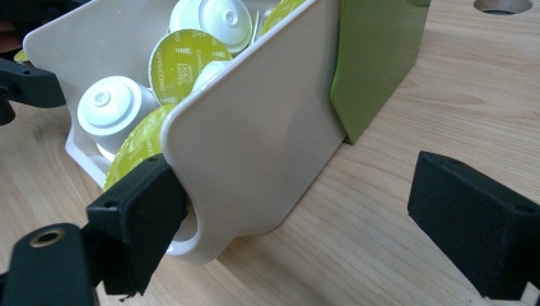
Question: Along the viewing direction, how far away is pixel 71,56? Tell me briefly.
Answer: The camera is separated from pixel 71,56 by 161 millimetres.

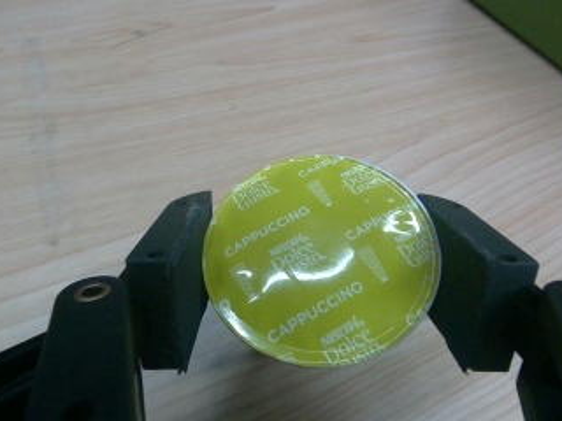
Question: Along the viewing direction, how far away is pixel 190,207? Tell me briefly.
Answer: The camera is separated from pixel 190,207 by 90 millimetres.

